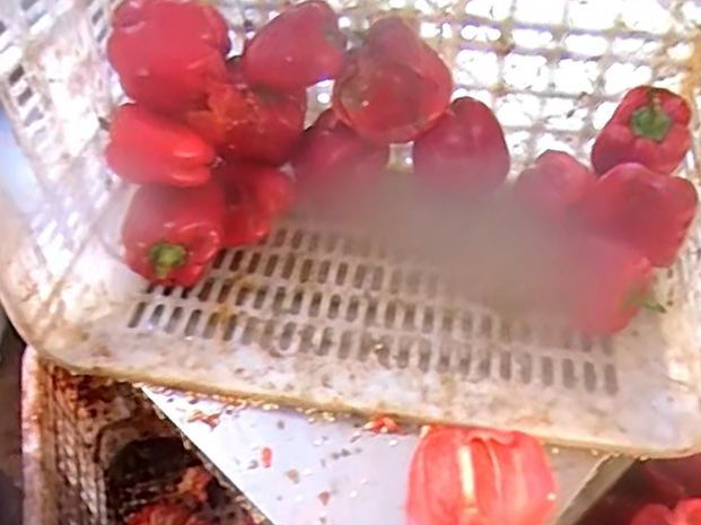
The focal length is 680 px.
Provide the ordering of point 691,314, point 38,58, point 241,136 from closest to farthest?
point 38,58
point 691,314
point 241,136

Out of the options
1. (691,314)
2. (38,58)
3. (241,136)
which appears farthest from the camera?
(241,136)

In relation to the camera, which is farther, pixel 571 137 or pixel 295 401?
pixel 571 137

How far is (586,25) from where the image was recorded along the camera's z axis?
0.540 metres

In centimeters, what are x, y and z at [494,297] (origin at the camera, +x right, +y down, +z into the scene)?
(12.0, 2.9, 56.1)

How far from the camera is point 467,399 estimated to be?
1.675ft

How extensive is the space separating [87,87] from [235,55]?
0.127 m

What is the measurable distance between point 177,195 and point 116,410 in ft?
1.098

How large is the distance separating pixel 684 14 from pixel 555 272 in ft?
0.729

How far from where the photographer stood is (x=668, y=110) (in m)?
0.524

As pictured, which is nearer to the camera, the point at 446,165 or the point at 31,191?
the point at 31,191

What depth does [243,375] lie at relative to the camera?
521mm

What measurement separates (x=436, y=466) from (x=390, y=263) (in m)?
0.188

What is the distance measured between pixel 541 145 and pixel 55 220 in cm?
41.6

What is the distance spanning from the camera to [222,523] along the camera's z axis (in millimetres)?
814

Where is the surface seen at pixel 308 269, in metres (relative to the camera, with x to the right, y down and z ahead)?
(-0.036, 0.006, 0.593)

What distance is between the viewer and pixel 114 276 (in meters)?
0.580

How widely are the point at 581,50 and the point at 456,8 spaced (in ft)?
0.355

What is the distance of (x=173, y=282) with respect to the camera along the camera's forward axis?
1.853 feet

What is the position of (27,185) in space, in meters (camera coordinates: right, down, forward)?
(-0.218, -0.052, 0.458)

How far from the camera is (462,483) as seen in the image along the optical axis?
0.474 meters

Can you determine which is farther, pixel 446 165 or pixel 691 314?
pixel 446 165

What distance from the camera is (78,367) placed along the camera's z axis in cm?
52.6
